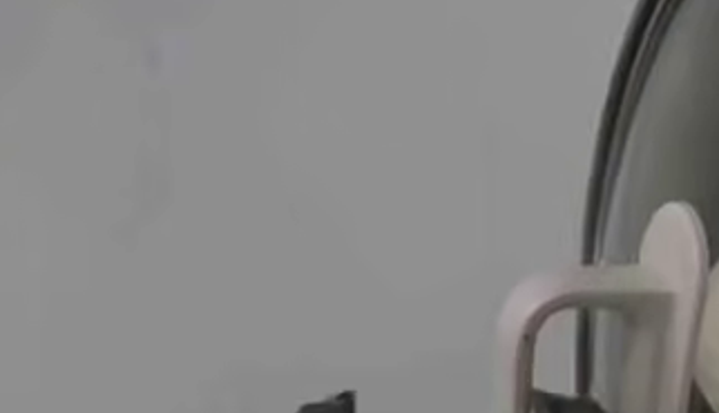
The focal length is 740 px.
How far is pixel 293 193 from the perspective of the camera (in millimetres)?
481

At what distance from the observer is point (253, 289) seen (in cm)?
48.8

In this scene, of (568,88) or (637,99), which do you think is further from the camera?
(568,88)

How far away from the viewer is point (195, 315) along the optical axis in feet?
1.611

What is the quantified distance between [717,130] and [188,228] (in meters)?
0.332

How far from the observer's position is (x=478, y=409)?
48.8cm

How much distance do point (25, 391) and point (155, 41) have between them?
9.76 inches

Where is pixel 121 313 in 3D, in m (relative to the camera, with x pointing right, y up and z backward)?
(-0.156, -0.071, -0.493)

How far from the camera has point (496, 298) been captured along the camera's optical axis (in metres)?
0.481

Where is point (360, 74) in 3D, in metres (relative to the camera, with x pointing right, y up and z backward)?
(0.002, 0.083, -0.472)

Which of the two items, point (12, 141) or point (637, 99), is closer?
point (637, 99)

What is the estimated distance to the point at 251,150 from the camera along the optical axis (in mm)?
480

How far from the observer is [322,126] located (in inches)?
18.73

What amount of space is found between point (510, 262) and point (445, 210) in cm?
5.5

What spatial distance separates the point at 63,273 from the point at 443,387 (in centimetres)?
26.1

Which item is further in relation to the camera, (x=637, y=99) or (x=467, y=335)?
(x=467, y=335)

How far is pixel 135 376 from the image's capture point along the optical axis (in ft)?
1.629

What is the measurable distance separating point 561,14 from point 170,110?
10.08 inches

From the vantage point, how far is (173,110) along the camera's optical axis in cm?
48.0

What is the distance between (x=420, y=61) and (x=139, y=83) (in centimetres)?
17.9

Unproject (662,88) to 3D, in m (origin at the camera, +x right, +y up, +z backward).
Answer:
(0.113, 0.044, -0.268)
